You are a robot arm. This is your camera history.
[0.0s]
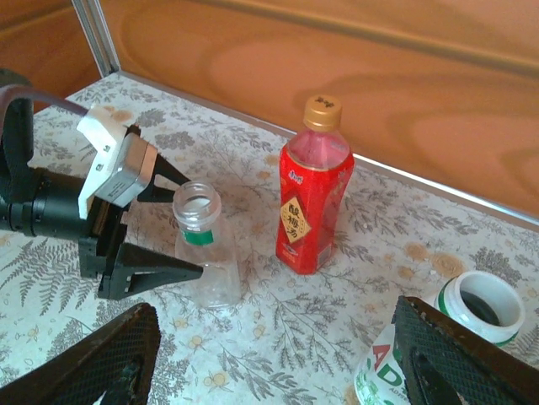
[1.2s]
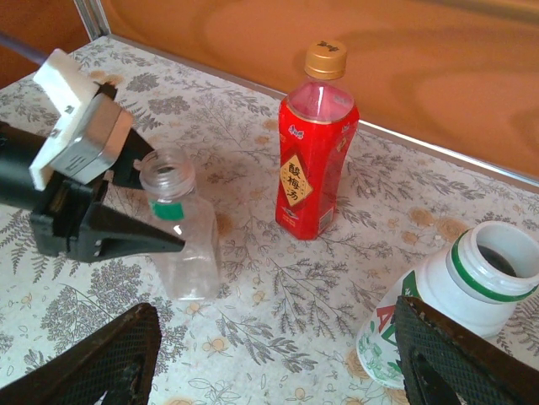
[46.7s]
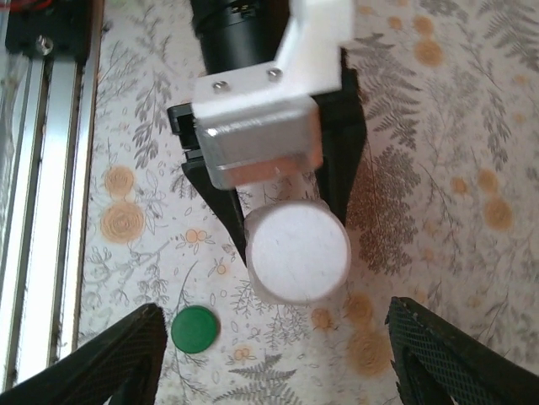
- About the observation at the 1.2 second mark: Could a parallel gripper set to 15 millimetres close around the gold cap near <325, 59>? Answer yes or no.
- no
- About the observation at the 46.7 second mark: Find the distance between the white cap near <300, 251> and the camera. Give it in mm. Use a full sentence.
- Relative to the camera, the white cap near <300, 251> sits at a depth of 119 millimetres.
